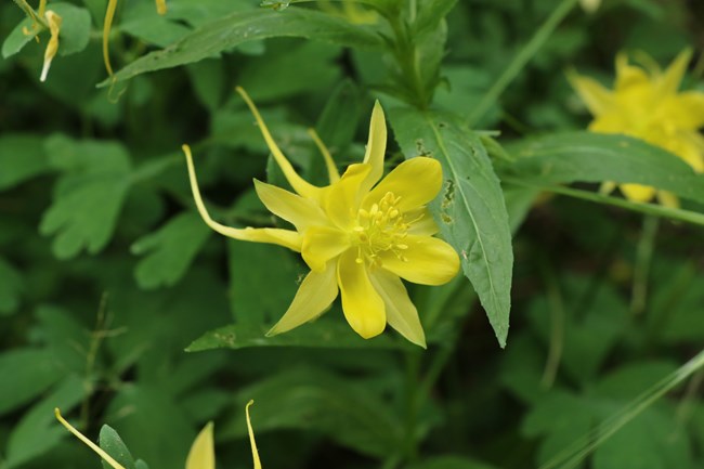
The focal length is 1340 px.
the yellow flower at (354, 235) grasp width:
6 cm
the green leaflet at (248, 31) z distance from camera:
36 cm
